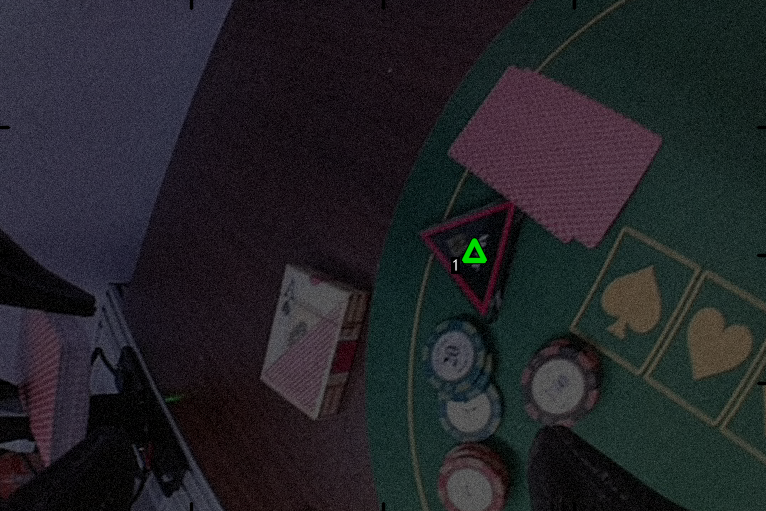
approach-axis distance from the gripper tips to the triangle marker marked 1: 15.2 centimeters
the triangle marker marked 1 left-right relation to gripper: Right
